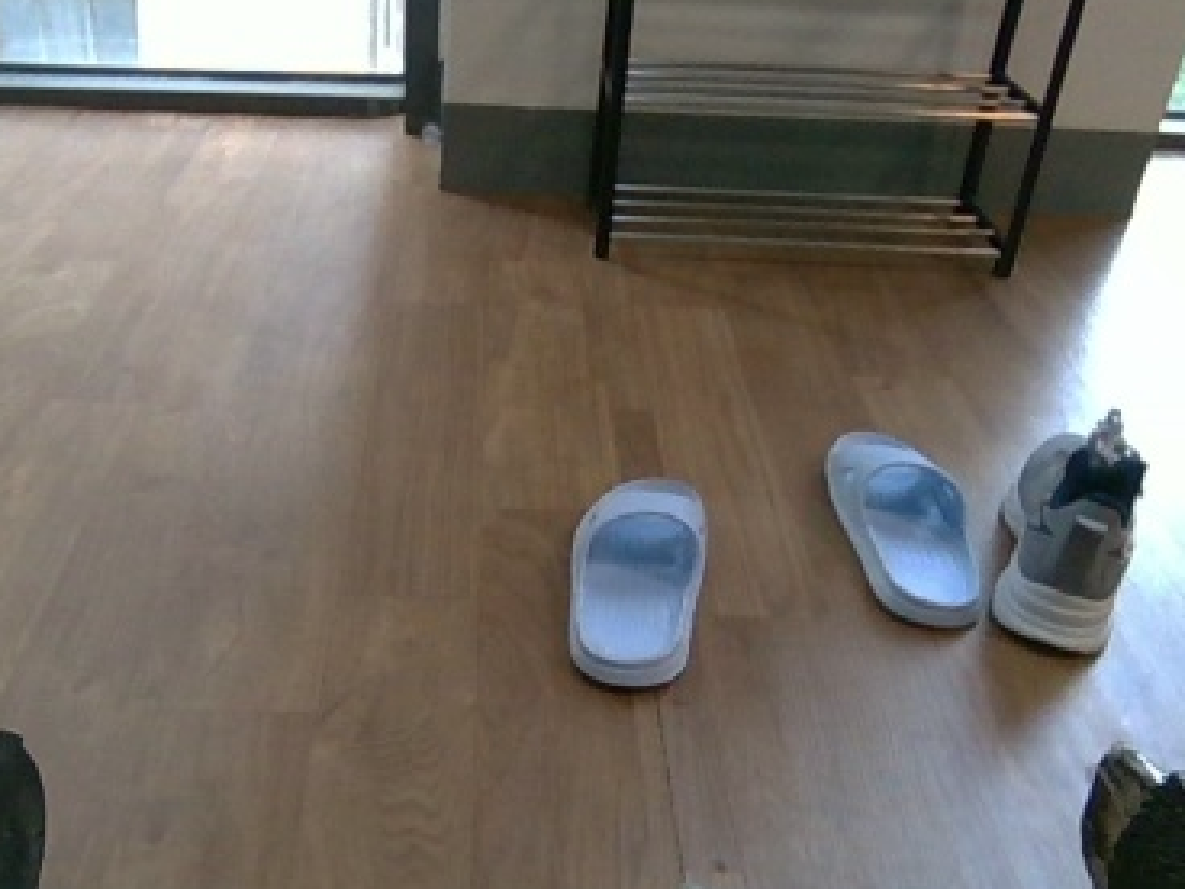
Width across the slipper at column 642, row 542, please.

9.0 cm or so.

